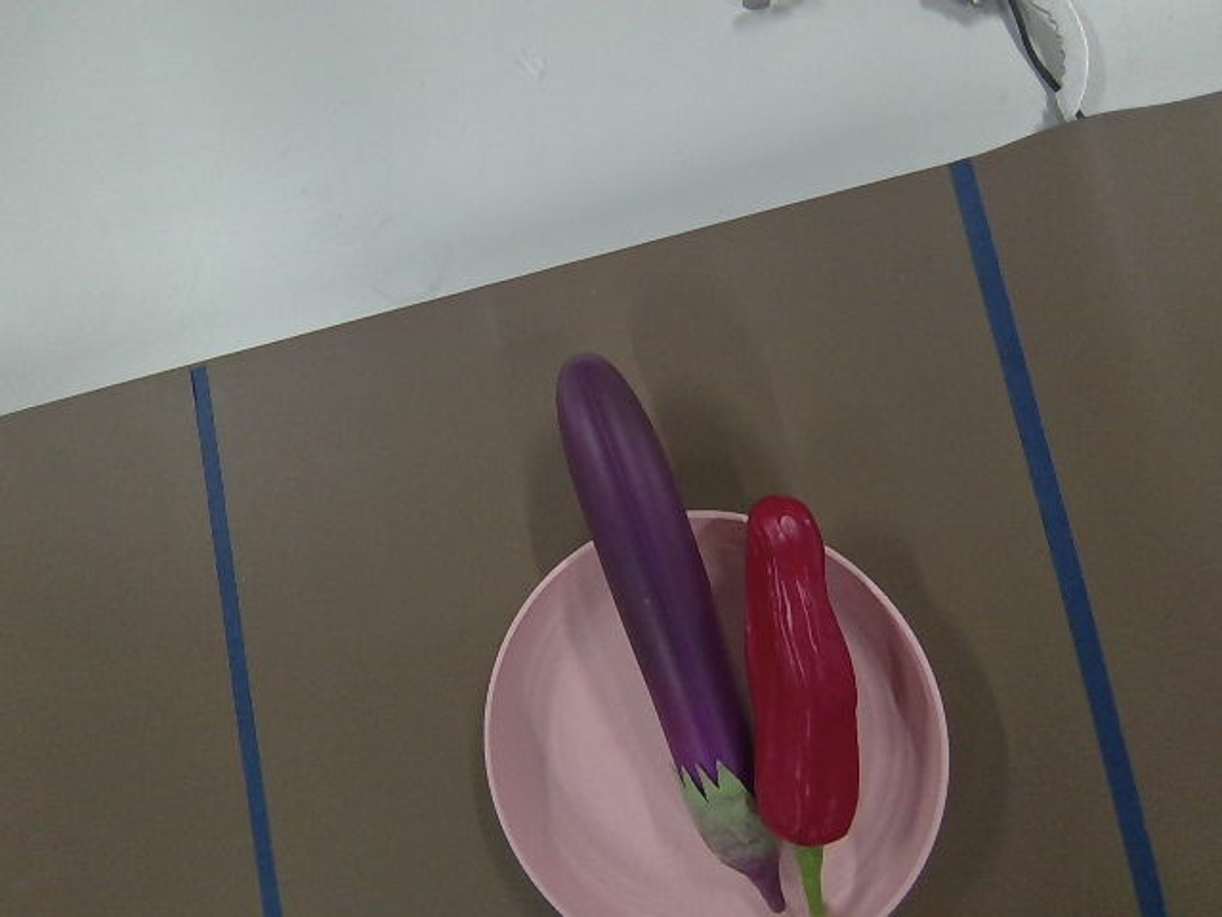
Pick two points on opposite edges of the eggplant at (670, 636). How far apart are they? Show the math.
Actual span ≈ 3.6 cm
Edge pixels: (634, 649), (717, 620)
Span in pixels = √((717 - 634)² + (649 - 620)²) = 88 px
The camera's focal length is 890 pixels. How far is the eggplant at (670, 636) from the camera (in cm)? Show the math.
Distance = focal length · actual span / span in pixels = 890 · 3.6 / 88 = 36.4 cm
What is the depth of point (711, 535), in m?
0.397
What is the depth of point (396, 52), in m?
0.587
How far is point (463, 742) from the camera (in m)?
0.436
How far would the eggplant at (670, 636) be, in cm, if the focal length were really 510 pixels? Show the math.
Distance = focal length · actual span / span in pixels = 510 · 3.6 / 88 = 20.9 cm
